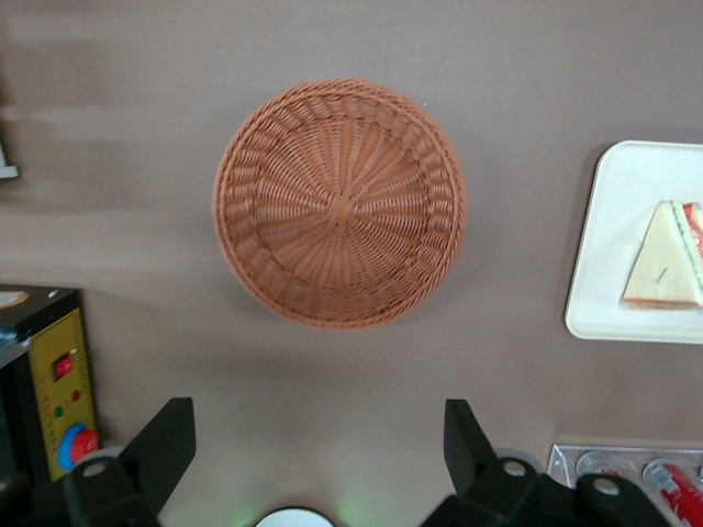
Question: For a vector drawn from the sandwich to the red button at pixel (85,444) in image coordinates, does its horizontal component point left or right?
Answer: Left.

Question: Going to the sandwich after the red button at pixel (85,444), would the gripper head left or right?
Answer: Right.

